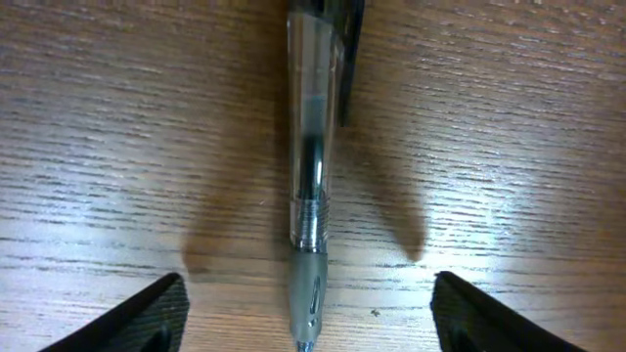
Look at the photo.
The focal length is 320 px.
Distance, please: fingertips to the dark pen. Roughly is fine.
About 72 mm.
